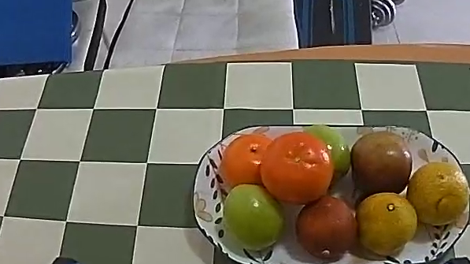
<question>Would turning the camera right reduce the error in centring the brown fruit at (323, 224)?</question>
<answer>Yes.</answer>
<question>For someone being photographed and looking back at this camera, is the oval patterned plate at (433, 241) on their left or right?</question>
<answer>Left.</answer>
